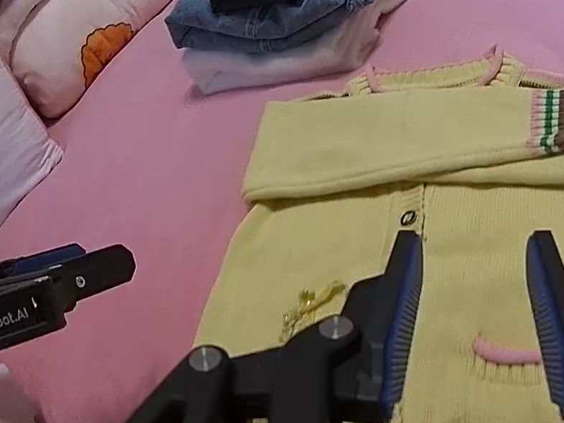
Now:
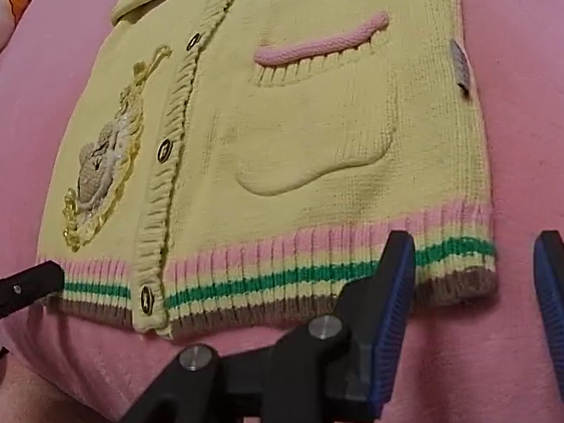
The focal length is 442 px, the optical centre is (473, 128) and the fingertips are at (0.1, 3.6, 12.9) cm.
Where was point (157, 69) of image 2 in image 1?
[330, 303]
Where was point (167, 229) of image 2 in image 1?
out of view
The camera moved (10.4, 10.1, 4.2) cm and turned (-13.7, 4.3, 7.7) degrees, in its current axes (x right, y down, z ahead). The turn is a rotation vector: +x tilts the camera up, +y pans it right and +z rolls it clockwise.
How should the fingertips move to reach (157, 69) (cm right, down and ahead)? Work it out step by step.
Match in image 1: (330, 303)
Lens distortion: too large to triangulate
Depth by eye ≈ 23.0 cm
Right of the camera ≈ -20.4 cm
Down from the camera ≈ -3.8 cm
Offset = (right, down, depth) − fingertips = (-20.4, -3.8, 23.0) − (0.1, 3.6, 12.9) = (-20.5, -7.4, 10.1) cm
Between the fingers? no
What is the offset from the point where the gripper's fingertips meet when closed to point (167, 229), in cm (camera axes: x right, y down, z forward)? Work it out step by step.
Match in image 1: out of view, so can't triangulate
Depth by eye ≈ 16.2 cm
Right of the camera ≈ -14.0 cm
Down from the camera ≈ 4.6 cm
Offset = (right, down, depth) − fingertips = (-14.0, 4.6, 16.2) − (0.1, 3.6, 12.9) = (-14.1, 1.0, 3.3) cm
Between the fingers? no
